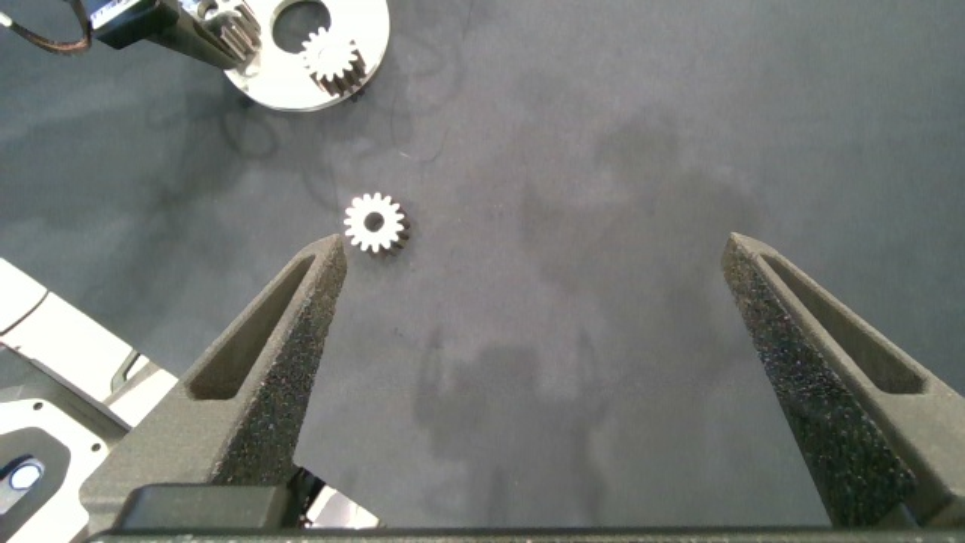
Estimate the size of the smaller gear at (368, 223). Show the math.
True span ≈ 4.4 cm
Opposite edges: (346, 223), (409, 223)
Span in pixels = 409 − 346 = 63 px
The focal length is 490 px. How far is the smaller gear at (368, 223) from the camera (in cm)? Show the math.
Distance from the camera = focal length × true span / span in pixels = 490 × 4.4 / 63 = 34.2 cm
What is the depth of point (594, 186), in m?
0.363
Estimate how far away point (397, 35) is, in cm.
38.2
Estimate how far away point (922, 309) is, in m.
0.345
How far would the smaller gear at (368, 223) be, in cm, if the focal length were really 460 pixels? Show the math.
Distance from the camera = focal length × true span / span in pixels = 460 × 4.4 / 63 = 32.1 cm
